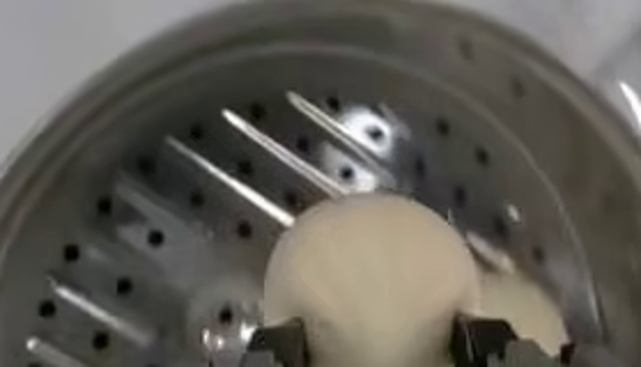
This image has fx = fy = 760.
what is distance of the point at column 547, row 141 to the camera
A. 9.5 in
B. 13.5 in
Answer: B
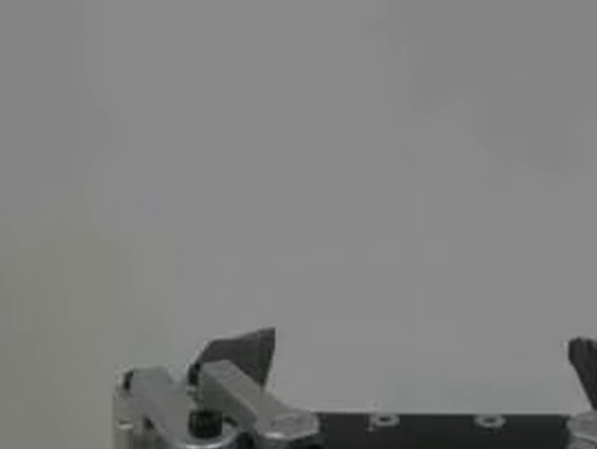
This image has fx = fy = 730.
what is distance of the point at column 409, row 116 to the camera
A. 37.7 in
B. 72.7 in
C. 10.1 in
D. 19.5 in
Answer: D
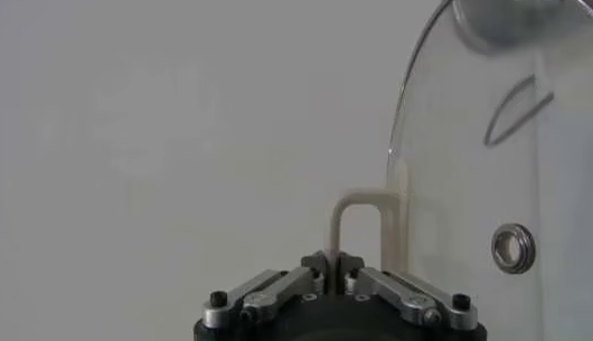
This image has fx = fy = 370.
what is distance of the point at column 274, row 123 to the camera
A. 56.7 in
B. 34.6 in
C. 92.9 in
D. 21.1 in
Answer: D
